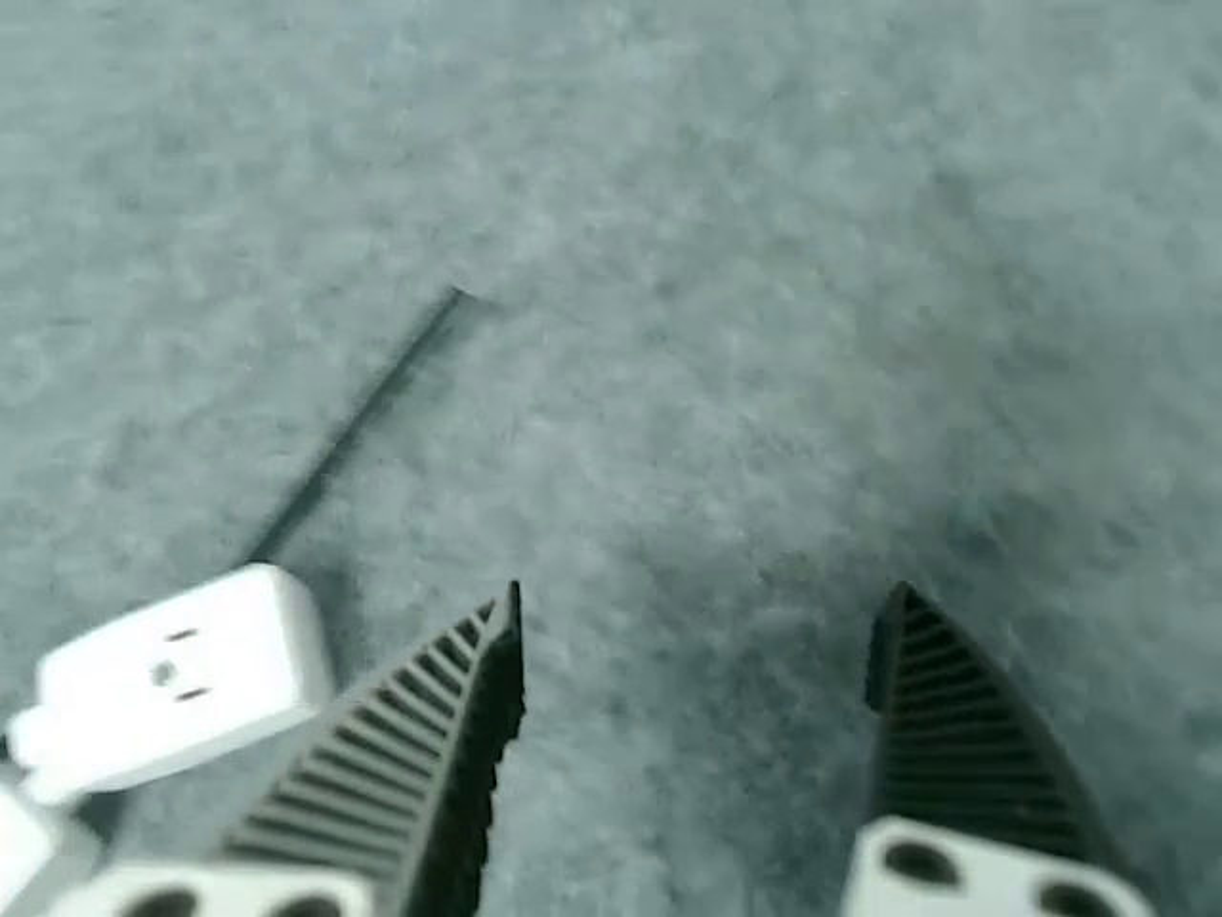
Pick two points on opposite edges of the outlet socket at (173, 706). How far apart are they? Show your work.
Physical span ≈ 3.3 cm
Edge pixels: (135, 609), (195, 762)
Span in pixels = √((195 - 135)² + (762 - 609)²) = 164 px
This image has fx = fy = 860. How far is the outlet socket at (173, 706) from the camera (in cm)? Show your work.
Distance = focal length · physical span / span in pixels = 860 · 3.3 / 164 = 17.3 cm
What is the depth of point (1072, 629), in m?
0.155
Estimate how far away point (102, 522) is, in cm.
21.0
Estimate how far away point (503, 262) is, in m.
0.214
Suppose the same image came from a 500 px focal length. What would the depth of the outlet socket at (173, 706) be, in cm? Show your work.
Distance = focal length · physical span / span in pixels = 500 · 3.3 / 164 = 10.1 cm
